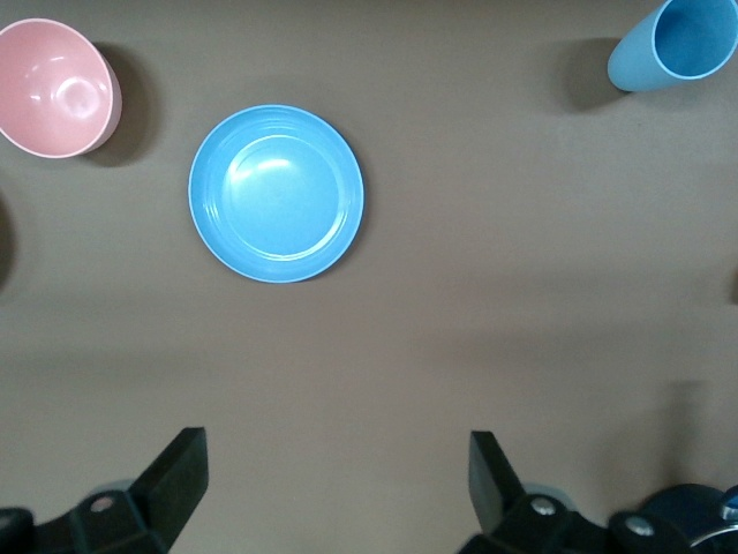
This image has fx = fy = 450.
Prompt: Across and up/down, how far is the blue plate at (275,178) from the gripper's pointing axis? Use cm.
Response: The gripper should go 9.9cm left and 13.5cm up.

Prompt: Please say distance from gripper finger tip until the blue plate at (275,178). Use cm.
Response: I estimate 41.1cm.

